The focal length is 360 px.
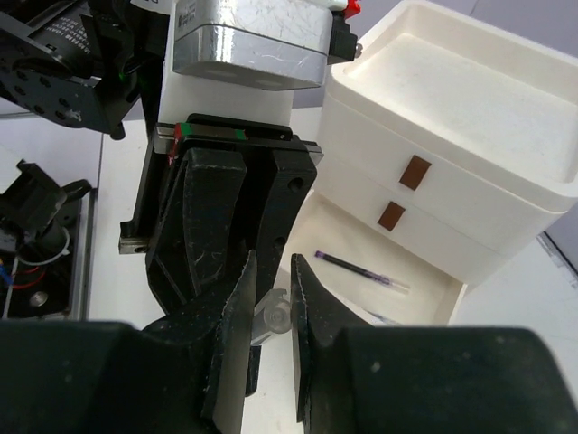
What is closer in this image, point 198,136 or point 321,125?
point 198,136

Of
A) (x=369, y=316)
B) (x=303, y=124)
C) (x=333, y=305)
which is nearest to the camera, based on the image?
(x=333, y=305)

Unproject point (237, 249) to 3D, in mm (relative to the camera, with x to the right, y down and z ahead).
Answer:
(-25, 13, 167)

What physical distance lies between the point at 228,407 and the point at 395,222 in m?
0.40

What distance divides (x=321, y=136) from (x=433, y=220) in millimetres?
166

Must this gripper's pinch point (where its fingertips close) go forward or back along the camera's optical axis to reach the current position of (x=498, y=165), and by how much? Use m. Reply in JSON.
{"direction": "forward", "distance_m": 0.171}

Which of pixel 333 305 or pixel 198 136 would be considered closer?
pixel 333 305

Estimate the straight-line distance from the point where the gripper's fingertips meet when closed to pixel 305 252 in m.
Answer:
0.36

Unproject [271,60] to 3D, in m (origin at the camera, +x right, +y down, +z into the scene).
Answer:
(-0.005, -0.045, 0.098)

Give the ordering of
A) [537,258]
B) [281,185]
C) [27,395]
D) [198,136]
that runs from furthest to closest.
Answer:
[537,258] > [281,185] > [198,136] > [27,395]

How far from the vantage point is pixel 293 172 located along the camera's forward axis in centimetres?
14.4

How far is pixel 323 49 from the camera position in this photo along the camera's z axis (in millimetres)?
101

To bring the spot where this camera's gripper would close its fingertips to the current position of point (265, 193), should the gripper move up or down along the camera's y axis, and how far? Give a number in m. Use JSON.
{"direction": "up", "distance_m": 0.029}

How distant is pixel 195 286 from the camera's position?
0.483 ft

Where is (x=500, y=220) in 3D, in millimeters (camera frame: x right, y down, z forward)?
(214, -2, 354)

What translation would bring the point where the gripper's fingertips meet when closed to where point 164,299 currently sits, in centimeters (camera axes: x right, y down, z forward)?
(-5.7, 2.3, 3.0)

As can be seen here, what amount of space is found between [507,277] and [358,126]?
1.099 feet

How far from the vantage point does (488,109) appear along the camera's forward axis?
1.140 ft

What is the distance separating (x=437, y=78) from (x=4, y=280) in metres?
0.57

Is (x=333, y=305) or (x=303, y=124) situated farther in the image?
(x=303, y=124)

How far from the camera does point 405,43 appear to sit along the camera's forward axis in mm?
406

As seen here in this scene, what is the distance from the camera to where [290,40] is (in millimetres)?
96

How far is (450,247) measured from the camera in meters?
0.42

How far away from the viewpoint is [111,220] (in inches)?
20.29

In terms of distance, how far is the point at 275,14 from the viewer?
9.3 cm

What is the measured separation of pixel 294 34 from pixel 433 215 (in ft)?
1.15

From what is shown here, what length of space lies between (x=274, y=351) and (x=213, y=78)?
1.224 ft
